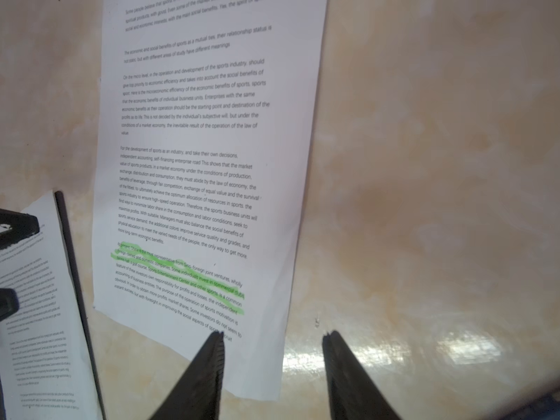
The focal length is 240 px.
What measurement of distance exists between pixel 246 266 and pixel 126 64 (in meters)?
0.194

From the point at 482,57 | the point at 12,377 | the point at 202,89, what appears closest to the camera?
the point at 482,57

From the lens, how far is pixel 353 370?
0.072m

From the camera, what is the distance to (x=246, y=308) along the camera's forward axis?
0.546 ft

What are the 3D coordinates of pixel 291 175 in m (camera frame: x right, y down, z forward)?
(0.007, -0.020, 0.149)

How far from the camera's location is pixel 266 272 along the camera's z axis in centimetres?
15.9

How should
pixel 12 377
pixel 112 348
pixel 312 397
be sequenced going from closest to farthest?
pixel 312 397 → pixel 112 348 → pixel 12 377

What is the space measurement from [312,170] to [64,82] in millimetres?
281

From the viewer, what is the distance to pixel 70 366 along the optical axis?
249mm

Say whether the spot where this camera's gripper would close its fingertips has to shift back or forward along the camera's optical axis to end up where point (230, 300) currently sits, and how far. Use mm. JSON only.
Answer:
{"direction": "forward", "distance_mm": 77}

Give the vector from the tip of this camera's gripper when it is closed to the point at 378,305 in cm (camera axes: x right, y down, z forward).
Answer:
(5.9, 0.0, 4.0)

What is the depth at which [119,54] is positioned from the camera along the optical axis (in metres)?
0.203

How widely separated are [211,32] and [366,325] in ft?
0.683

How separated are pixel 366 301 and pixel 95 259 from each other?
0.826 ft

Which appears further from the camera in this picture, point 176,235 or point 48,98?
point 48,98

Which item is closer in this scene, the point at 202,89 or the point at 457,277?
the point at 457,277

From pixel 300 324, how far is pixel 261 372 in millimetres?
47

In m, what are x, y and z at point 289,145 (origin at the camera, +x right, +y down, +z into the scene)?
(0.006, -0.038, 0.149)

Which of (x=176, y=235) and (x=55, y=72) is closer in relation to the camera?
(x=176, y=235)

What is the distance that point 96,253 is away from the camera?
0.748ft

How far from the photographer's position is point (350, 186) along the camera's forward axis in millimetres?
136

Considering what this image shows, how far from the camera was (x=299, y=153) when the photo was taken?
5.77 inches

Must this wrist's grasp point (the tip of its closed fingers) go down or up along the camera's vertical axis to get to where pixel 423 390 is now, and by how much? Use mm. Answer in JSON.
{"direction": "down", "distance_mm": 39}

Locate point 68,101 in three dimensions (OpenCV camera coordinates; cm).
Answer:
(-22.0, -10.5, 23.6)

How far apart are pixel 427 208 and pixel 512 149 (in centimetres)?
4.1

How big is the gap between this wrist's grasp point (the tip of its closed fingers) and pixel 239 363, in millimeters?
98

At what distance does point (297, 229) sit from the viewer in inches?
5.88
